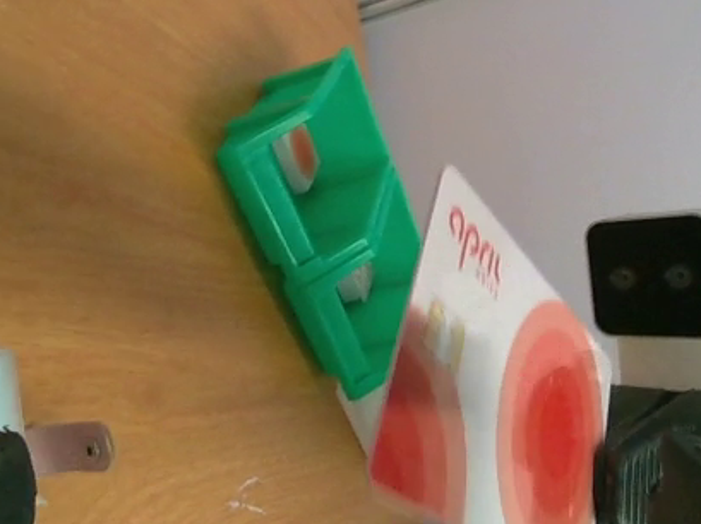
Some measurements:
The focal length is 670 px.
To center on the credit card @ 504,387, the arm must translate right.
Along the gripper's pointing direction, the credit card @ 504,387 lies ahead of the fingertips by 2.5 centimetres.
